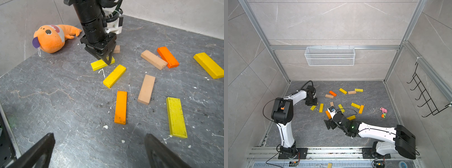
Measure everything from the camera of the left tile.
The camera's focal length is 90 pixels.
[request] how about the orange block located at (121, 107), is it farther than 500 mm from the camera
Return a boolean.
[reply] false
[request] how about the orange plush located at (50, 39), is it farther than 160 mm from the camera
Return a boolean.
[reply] true
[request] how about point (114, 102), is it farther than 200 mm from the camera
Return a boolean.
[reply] true
